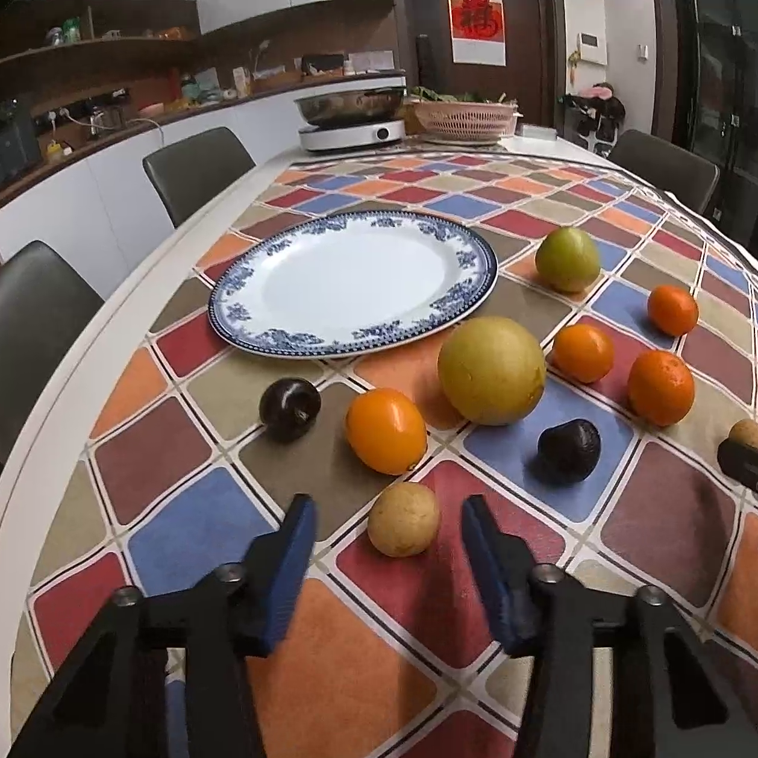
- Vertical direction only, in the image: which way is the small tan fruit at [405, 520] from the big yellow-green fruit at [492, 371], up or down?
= down
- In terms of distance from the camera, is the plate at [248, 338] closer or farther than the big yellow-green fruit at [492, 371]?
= farther
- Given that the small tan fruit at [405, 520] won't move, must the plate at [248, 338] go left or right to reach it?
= right
